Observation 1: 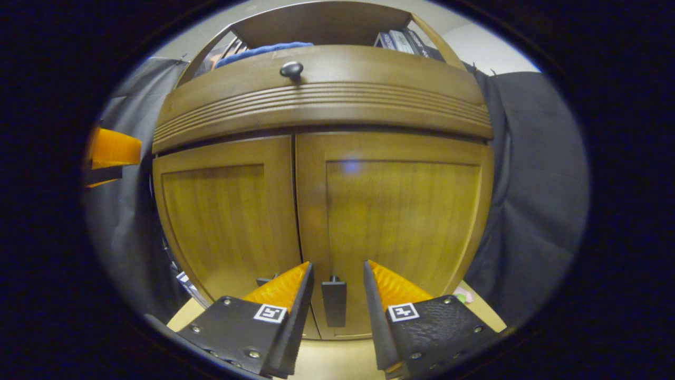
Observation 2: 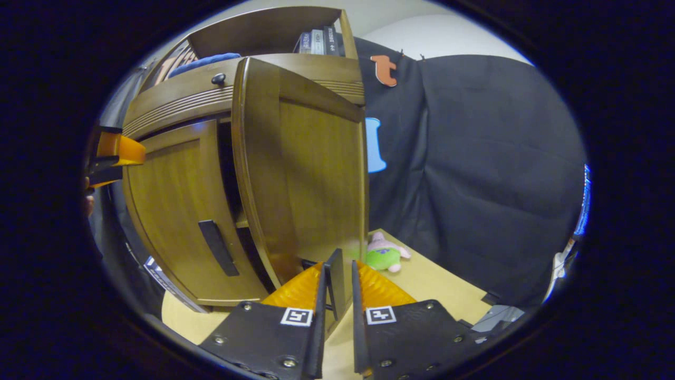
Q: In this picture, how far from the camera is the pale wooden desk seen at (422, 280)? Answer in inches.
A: 18.6
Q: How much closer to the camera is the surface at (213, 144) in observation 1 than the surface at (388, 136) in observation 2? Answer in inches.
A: 25.1
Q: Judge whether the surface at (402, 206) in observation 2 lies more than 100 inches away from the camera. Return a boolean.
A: false
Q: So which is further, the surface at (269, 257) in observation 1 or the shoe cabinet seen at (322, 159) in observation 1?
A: surface at (269, 257) in observation 1
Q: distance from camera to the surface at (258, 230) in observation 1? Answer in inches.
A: 7.1
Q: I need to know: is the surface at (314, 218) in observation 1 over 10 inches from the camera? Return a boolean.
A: false
